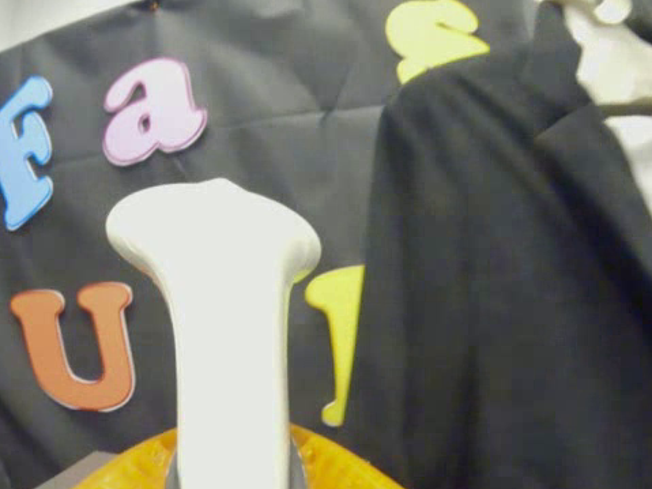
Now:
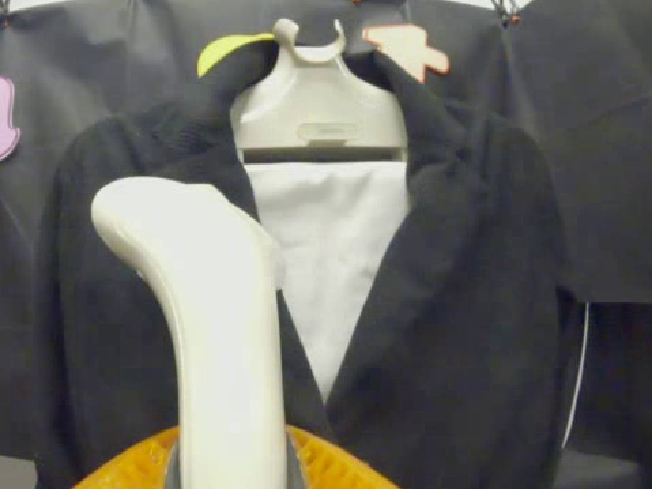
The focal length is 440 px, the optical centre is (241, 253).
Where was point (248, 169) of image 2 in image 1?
[609, 124]
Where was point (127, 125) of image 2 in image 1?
[478, 85]
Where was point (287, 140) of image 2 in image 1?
[622, 96]
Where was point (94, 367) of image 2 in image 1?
[514, 346]
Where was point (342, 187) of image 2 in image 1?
out of view
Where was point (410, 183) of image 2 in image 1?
out of view
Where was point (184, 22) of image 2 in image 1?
out of view
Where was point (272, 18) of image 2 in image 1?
out of view
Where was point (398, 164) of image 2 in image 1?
out of view
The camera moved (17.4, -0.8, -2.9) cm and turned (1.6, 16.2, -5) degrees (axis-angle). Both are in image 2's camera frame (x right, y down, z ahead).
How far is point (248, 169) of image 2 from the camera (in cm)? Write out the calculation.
Same point in image 1: (609, 124)
Lens distortion: too large to triangulate
Depth ~ 27.4 cm
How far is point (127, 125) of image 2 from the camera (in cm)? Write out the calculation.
Same point in image 1: (478, 85)
Lens distortion: too large to triangulate
Depth ~ 29.0 cm
